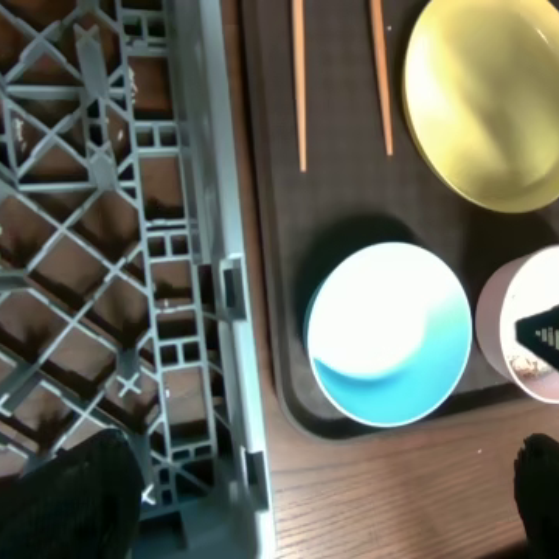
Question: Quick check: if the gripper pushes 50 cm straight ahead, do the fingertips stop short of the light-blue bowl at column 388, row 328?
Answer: nope

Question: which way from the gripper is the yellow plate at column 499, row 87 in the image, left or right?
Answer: right

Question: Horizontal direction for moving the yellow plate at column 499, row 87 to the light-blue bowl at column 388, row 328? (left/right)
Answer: left

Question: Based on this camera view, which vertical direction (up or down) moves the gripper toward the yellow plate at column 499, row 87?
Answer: up

